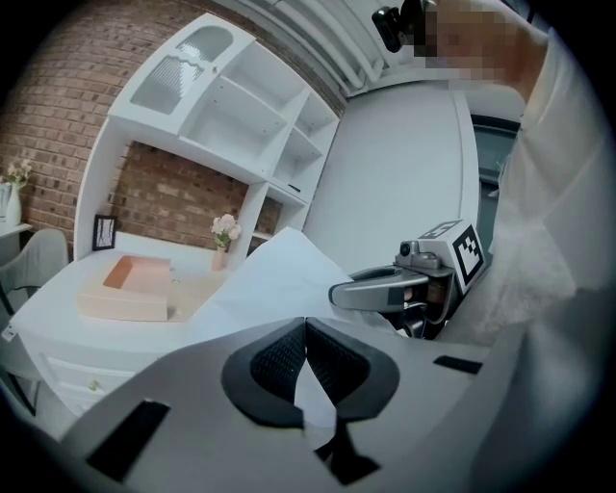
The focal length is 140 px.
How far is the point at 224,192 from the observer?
78.1 cm

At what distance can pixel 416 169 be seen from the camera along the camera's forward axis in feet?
2.418

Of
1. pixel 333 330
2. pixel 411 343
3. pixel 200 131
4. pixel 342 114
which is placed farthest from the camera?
pixel 342 114

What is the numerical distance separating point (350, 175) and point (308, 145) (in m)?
0.471

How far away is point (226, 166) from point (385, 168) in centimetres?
99.9

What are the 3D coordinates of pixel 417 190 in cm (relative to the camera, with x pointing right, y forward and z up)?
(69.0, 73.1, 34.5)

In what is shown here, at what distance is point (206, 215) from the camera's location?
74.7cm

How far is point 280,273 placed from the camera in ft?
0.513

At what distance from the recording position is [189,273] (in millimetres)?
554

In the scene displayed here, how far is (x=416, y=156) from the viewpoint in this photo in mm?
738

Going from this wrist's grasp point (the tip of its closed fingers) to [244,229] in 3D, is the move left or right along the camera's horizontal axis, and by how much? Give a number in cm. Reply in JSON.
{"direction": "left", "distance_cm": 31.0}

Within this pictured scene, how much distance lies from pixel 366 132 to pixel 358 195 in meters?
0.641

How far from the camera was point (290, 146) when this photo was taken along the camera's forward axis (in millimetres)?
812

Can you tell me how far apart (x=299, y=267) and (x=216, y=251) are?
71.5cm

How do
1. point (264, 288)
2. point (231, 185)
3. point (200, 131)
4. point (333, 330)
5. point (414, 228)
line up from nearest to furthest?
point (333, 330) → point (264, 288) → point (200, 131) → point (414, 228) → point (231, 185)

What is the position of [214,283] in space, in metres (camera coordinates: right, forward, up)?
(-0.401, 0.572, -0.166)

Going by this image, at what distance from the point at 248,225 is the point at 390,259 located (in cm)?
81.7

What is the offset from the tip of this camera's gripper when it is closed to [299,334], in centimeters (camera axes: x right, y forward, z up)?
(-1.2, -1.6, -0.9)

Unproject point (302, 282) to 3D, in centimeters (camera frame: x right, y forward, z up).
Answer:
(-0.3, 15.7, -4.0)

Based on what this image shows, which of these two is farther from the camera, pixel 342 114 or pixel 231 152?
pixel 342 114

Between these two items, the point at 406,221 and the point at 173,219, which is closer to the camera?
the point at 173,219

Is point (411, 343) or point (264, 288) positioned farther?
point (264, 288)

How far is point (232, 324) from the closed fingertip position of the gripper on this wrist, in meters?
0.097

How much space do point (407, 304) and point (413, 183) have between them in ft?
3.150

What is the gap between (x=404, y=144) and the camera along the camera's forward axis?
794 millimetres

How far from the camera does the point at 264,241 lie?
1.054m

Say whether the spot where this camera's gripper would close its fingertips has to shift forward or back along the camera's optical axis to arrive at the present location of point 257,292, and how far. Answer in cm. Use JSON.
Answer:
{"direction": "forward", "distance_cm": 3.9}
